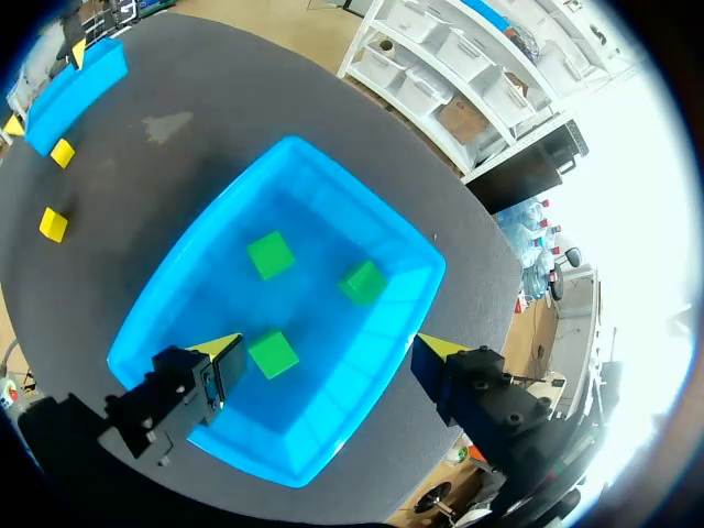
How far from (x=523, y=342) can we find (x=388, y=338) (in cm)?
206.4

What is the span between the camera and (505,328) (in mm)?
289

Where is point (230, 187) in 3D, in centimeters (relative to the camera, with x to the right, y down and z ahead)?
(-7.2, -4.6, 13.8)

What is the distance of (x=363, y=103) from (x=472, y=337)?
36.5 centimetres

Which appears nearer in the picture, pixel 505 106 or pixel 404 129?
pixel 404 129

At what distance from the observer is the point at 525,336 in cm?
142.8

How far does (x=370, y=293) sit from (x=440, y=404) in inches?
4.85

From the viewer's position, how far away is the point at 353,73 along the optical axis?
1.17m

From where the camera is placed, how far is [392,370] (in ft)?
0.48

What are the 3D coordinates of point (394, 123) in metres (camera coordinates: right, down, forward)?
(0.082, -0.197, 0.296)

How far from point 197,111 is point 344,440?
1.218ft

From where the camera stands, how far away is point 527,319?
1.47 m

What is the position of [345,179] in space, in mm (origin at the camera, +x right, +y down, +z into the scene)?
(5, -59, 171)

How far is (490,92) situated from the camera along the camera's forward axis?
804 mm

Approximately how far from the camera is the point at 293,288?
0.666ft

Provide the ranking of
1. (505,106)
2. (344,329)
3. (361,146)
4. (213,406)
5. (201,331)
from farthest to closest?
(505,106) > (361,146) > (344,329) > (201,331) > (213,406)

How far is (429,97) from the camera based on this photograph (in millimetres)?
1051

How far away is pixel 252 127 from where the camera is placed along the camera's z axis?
22.9 centimetres

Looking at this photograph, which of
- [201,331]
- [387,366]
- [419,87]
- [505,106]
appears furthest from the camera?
[419,87]

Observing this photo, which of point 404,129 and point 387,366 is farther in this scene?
point 404,129

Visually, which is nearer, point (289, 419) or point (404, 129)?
point (289, 419)

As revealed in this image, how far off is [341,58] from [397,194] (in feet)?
6.19

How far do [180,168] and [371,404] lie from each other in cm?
28.0
